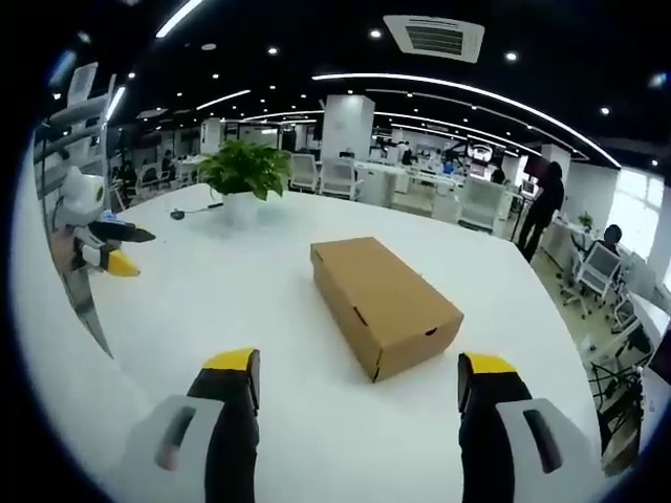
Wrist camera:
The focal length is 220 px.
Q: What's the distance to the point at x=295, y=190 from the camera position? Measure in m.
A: Estimated at 3.405 meters.
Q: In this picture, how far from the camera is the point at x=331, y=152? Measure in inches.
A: The point at x=331, y=152 sits about 200.8 inches away.
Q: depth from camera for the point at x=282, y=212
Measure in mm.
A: The camera is 915 millimeters from the point at x=282, y=212.
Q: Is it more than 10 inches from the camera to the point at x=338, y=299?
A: yep
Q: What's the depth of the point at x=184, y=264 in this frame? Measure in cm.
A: Maybe 48.6 centimeters.
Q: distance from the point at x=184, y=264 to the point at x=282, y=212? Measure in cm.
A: It's about 50.7 centimeters.
